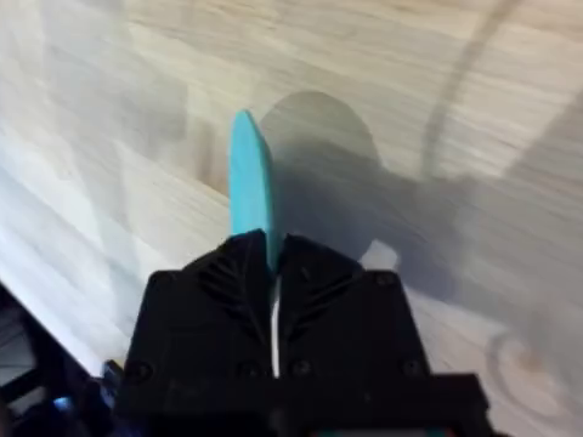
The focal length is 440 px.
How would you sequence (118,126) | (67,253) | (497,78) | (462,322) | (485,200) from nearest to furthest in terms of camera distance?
(497,78) → (485,200) → (462,322) → (118,126) → (67,253)

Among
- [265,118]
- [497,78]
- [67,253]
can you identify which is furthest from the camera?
[67,253]

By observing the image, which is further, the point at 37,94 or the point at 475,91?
the point at 37,94

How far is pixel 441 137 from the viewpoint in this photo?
0.702 feet

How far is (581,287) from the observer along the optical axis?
0.202 m

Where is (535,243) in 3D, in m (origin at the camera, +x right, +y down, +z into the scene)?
(0.110, 0.011, 0.206)

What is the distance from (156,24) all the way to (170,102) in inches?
2.07

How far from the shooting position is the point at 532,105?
7.39 inches

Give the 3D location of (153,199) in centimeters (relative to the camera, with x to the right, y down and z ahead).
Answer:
(-11.6, -1.6, 36.7)

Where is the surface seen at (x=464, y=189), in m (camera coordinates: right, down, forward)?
(0.082, -0.014, 0.216)

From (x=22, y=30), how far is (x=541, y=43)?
0.434 metres

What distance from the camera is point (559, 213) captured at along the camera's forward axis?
196 mm

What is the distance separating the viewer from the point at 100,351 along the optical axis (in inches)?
20.92

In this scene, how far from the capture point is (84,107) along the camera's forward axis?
38.4 cm

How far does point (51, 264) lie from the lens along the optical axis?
0.536 metres

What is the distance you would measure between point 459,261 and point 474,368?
0.063 meters

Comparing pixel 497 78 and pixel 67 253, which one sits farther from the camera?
pixel 67 253

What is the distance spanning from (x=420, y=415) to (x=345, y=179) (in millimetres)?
163

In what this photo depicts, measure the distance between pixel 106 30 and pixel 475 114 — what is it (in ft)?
0.911

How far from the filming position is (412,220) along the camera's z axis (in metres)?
0.237

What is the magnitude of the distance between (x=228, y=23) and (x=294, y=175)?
99mm

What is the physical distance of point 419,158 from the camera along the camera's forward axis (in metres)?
0.223

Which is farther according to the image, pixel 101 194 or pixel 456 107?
pixel 101 194
